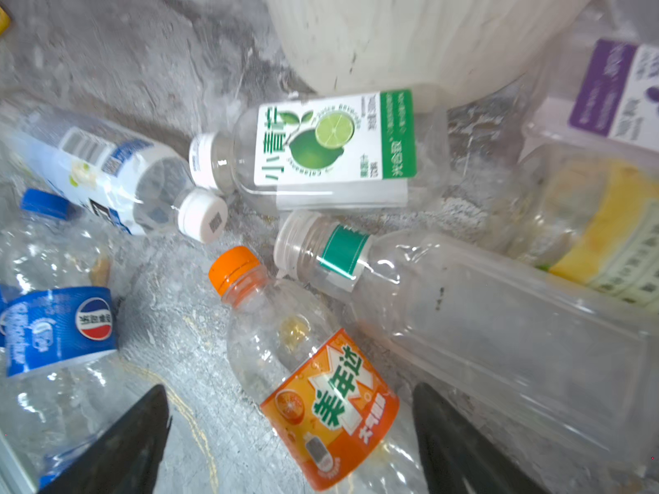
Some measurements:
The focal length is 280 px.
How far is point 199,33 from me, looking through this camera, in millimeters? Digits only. 243
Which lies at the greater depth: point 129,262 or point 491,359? point 129,262
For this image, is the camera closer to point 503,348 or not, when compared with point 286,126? Yes.
